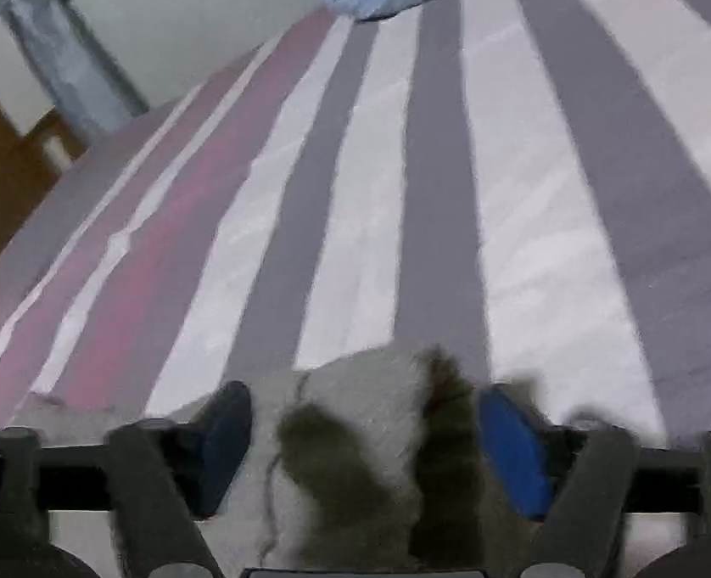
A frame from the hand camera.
Seen from the camera, the surface at (243,254) lies at a depth of 41.3 cm.
The surface at (643,429) sits 16.3 cm from the camera.
The z-distance from the camera to the surface at (678,25) is 30.6 cm.
From where the picture was taken, the surface at (146,299) is about 45.2 cm away.
When the surface at (563,444) and the surface at (536,169) are compared by camera distance, the farther is the surface at (536,169).
The segment joining the surface at (563,444) and the surface at (643,429) has a length of 8.5 cm.
The distance separating the surface at (678,25) and the surface at (136,505) is roughly 36.2 cm.
